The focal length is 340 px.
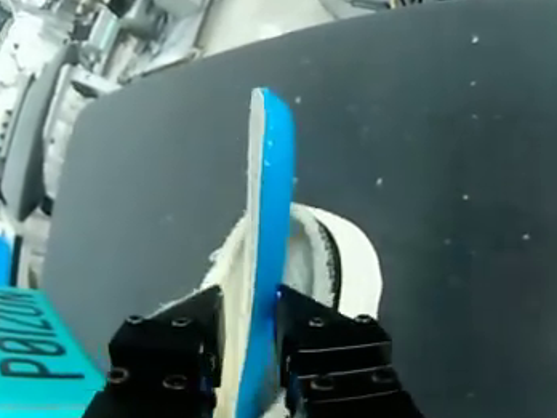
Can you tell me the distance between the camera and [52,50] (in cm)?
301.2

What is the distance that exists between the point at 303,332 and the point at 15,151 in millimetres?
1902

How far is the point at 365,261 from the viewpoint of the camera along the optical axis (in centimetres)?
16.6

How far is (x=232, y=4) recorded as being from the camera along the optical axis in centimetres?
159.5

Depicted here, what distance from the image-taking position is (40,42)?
2866 millimetres

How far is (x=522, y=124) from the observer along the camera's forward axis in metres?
0.14

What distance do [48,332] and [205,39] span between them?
1709 millimetres

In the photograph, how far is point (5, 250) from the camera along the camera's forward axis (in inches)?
41.23

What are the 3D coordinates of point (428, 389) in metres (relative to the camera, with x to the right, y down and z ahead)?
(0.077, 0.093, 0.143)

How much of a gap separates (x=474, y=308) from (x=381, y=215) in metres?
0.07

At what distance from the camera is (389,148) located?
0.599 feet

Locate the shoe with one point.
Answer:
(343,257)

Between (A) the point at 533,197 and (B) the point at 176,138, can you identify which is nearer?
(A) the point at 533,197

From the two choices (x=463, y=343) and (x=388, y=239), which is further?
(x=388, y=239)

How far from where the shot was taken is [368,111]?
194mm

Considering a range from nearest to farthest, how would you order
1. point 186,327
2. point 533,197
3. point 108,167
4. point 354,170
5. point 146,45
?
point 186,327, point 533,197, point 354,170, point 108,167, point 146,45

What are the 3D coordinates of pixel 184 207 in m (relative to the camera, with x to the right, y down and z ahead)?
(-0.081, -0.001, 0.287)

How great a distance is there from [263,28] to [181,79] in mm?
1252
